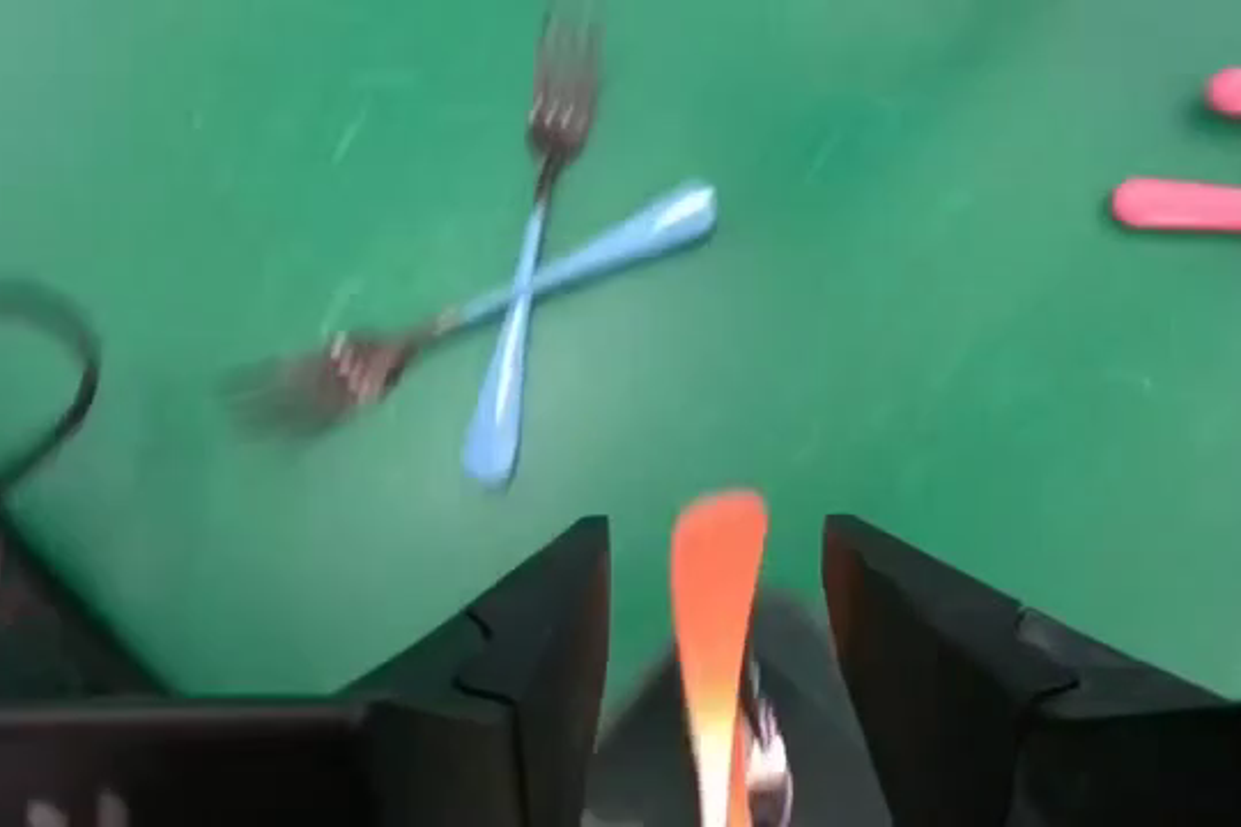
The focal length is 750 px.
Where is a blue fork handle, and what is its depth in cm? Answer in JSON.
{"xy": [492, 444], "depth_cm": 24.7}
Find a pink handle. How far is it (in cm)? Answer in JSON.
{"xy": [1157, 205], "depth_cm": 28.8}
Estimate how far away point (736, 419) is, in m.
0.26
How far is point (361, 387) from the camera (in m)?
0.24
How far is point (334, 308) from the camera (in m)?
0.26
